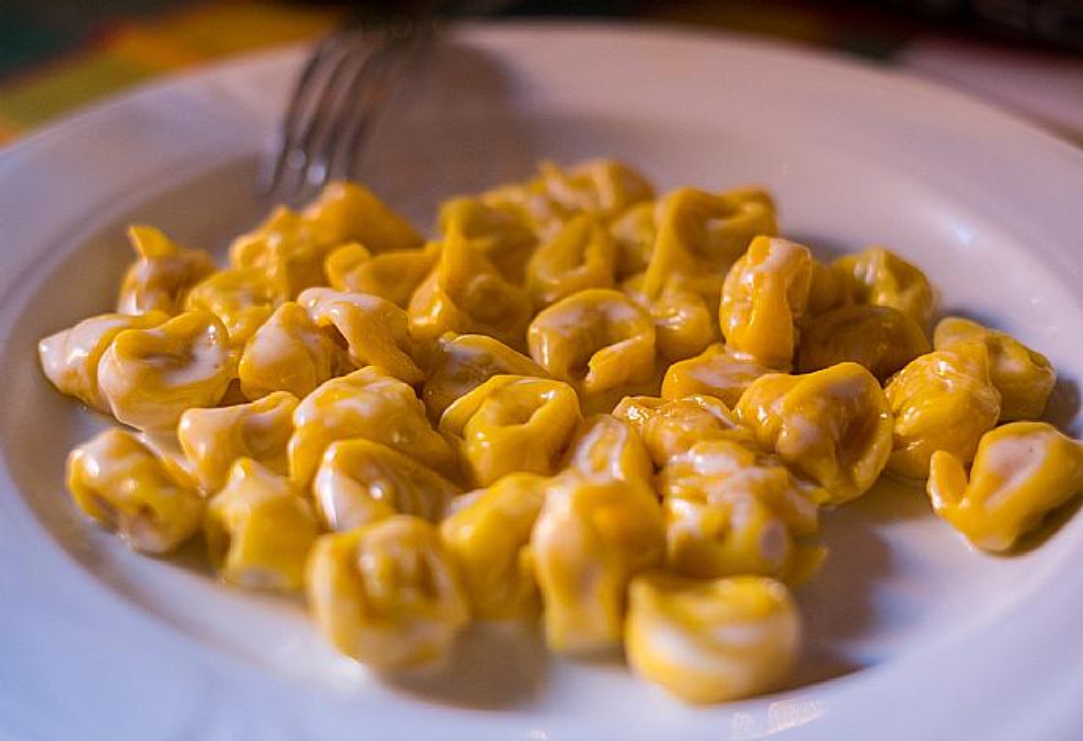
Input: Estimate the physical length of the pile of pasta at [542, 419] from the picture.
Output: 168mm
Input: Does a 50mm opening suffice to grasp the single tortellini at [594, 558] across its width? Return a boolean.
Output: true
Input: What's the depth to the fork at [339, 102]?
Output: 408mm
